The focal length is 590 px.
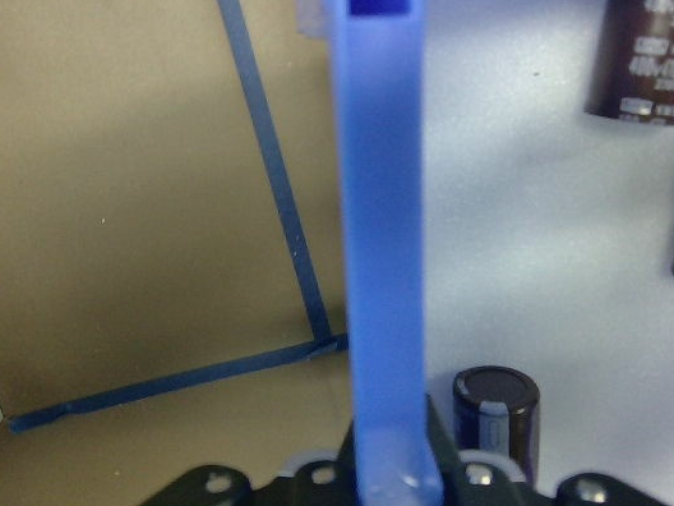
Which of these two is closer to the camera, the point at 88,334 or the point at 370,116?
the point at 370,116

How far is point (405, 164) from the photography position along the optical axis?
7.9cm

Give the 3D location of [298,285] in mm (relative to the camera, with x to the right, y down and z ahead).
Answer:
(-21, 18, 326)

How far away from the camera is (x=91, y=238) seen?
1.038ft

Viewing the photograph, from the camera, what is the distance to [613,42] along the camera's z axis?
0.888 feet

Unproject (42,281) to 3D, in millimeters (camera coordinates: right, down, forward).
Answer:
(-161, 16, 323)

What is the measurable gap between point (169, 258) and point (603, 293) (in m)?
0.24

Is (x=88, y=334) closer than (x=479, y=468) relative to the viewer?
No

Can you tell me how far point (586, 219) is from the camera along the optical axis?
31.4 cm

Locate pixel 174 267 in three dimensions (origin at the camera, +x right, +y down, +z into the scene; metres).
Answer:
(-0.089, 0.008, 0.322)

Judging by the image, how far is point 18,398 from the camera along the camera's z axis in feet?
1.12

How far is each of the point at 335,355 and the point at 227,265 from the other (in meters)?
0.08

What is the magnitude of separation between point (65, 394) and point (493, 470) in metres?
0.30

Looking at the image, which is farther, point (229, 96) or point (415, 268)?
point (229, 96)

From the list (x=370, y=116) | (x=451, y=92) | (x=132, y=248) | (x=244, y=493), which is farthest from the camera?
(x=132, y=248)

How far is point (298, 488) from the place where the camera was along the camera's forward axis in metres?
0.11

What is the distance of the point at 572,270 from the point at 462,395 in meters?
0.09

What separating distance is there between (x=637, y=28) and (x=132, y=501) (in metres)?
0.38

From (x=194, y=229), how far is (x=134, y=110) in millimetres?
68

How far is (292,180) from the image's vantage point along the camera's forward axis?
0.31 meters

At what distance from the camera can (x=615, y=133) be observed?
0.30m

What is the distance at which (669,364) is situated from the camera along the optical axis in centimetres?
34.2

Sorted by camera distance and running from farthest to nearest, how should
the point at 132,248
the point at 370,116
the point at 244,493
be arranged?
the point at 132,248 → the point at 244,493 → the point at 370,116
